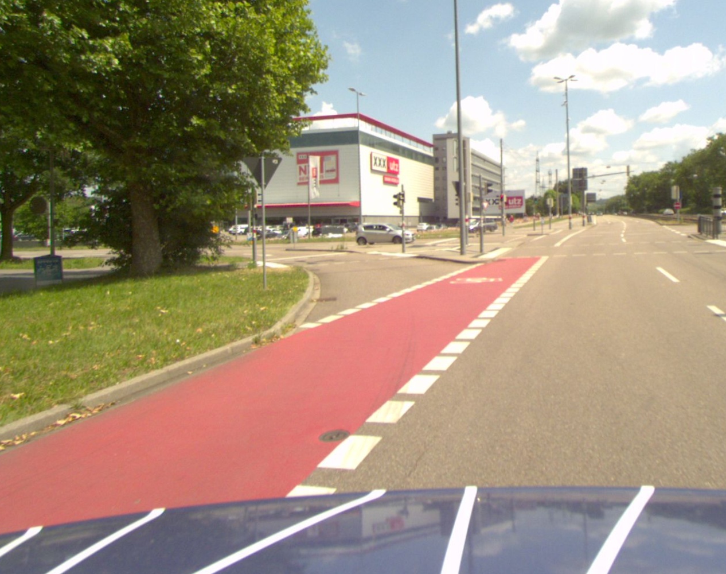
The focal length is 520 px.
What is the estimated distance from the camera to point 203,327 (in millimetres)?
8701

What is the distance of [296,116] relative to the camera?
17136 mm

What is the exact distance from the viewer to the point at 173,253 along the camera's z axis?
18012 mm

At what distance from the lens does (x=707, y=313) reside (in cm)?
730

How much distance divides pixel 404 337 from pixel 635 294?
5.07 metres

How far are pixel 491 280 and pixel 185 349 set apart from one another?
8122 mm

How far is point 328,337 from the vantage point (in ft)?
26.6

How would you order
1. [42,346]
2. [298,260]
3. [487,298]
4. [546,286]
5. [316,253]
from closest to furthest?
[42,346] → [487,298] → [546,286] → [298,260] → [316,253]

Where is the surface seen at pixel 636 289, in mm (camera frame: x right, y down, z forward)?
(5779, 104, 10188)

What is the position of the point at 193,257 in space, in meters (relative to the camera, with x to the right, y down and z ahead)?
(-4.88, -0.98, 17.24)

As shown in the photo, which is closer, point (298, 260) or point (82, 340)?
point (82, 340)

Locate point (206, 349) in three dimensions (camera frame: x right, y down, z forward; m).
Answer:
(-1.90, 0.76, 7.40)

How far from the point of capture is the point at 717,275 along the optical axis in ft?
36.7

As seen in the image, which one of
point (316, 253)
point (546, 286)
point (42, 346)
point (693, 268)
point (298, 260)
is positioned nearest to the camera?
point (42, 346)

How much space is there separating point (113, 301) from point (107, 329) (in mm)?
3298

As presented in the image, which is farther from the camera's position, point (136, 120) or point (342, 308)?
point (136, 120)

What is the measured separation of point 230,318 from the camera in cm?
942

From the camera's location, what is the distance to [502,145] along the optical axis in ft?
219

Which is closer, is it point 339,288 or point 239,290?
point 239,290

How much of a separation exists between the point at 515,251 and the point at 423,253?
194 inches

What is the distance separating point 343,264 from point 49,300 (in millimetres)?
11378

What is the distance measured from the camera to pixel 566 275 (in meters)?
13.2

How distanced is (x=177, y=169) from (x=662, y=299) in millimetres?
13152
